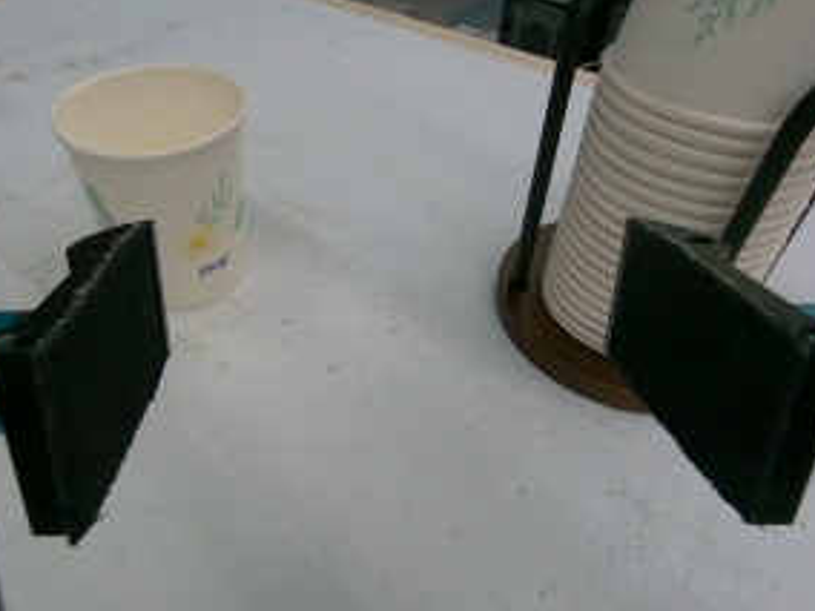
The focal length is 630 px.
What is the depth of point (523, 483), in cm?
20.5
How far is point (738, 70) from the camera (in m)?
0.159
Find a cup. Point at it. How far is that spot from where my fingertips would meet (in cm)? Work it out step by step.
Where the fingertips would meet: pixel (387, 328), depth ≈ 11.2 cm
Cup: pixel (147, 124), depth ≈ 26.0 cm
Ahead = object depth − fingertip depth = 26.0 − 11.2 = 14.8 cm
Right of the fingertips ≈ -8.8 cm
Down from the fingertips ≈ -7.6 cm
Total distance = √(ahead² + right² + down²) = √(14.8² + (-8.8)² + (-7.6)²) = 18.8 cm
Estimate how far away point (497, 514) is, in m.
0.197
